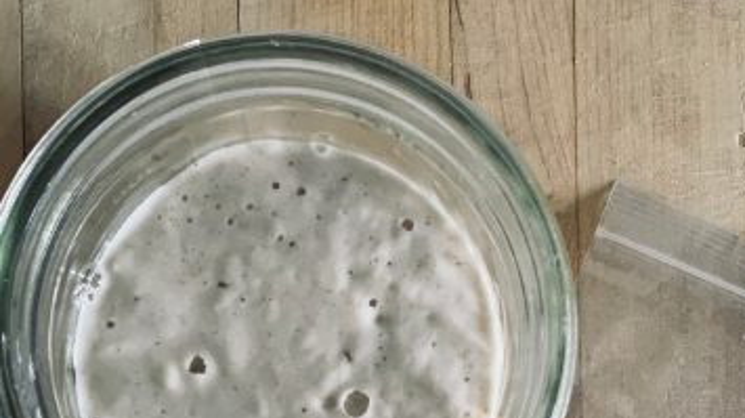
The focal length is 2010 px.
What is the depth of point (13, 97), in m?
0.430
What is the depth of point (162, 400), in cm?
40.1
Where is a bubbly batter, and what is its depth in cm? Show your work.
Location: (288, 358)
Endpoints: (74, 345), (498, 370)
Apparent size = √((498 − 74)² + (370 − 345)²) = 425 px
Real size ≈ 8.5 cm
Distance from the camera = focal length × real size ÷ apparent size = 2010 × 8.5 ÷ 425 = 40.2 cm
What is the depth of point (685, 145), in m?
0.442
